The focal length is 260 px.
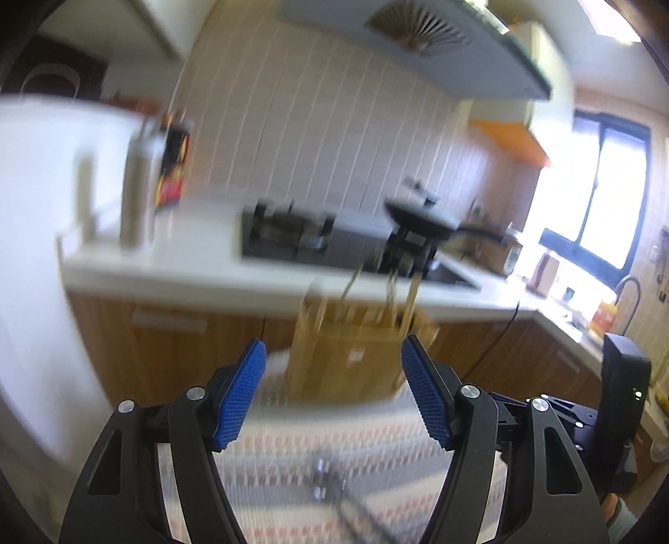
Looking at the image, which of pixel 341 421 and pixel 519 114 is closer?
pixel 341 421

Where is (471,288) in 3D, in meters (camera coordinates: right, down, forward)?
(0.434, 0.034, 0.734)

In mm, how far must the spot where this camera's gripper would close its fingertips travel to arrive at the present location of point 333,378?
217

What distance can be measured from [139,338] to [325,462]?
382 millimetres

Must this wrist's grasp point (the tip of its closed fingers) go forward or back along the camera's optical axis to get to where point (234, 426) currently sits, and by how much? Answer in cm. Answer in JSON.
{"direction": "back", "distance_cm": 5.6}

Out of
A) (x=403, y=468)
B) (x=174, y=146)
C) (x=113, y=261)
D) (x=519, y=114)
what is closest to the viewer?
(x=403, y=468)

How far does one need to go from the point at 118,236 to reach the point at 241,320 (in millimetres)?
311

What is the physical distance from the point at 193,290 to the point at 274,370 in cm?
18.0

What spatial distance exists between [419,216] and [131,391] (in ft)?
2.922

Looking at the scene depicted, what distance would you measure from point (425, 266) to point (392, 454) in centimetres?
60.2

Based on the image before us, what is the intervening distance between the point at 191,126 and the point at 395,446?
3.346ft

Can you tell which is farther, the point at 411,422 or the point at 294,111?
the point at 294,111

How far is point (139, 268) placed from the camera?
0.313m

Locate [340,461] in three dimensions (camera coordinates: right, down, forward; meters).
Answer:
(0.007, 0.233, 0.266)

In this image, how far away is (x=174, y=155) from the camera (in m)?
0.578

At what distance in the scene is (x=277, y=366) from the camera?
401 millimetres

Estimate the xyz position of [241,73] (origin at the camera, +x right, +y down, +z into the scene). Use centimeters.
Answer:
(-32.1, -70.1, 63.3)

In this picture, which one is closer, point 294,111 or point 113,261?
point 113,261

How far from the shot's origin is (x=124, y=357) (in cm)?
36.9

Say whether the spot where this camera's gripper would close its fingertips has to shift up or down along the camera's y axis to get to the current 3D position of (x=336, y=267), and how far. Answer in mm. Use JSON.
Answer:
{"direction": "up", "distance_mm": 56}

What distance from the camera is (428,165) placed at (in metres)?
1.032

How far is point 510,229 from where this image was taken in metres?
1.099

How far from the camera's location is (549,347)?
0.750 m

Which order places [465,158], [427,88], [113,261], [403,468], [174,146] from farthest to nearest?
[465,158] > [427,88] > [174,146] > [113,261] > [403,468]

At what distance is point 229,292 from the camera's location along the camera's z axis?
0.374 meters

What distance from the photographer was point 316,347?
29.3 centimetres

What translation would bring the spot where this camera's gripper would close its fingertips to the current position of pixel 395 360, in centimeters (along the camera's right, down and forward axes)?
(8.3, 7.8, 20.1)
